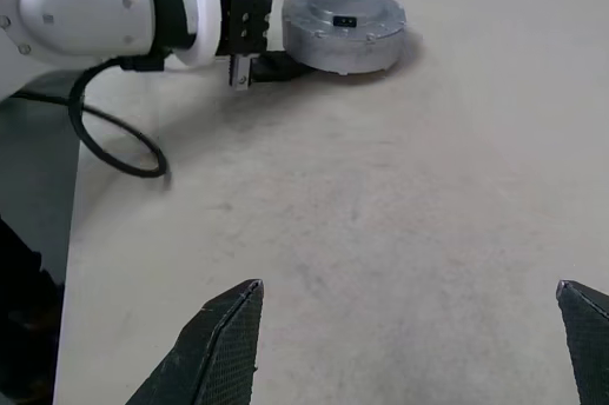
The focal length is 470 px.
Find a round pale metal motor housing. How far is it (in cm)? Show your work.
Location: (341, 28)
Edge pixels: (283, 30), (404, 30)
Span in the image = 404 - 283 = 121 px
Physical span ~ 8.3 cm
Distance = focal length * physical span / span in the image = 470 * 8.3 / 121 = 32.2 cm
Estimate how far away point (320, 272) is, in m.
0.216
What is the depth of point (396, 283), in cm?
20.9
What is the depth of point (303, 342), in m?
0.192
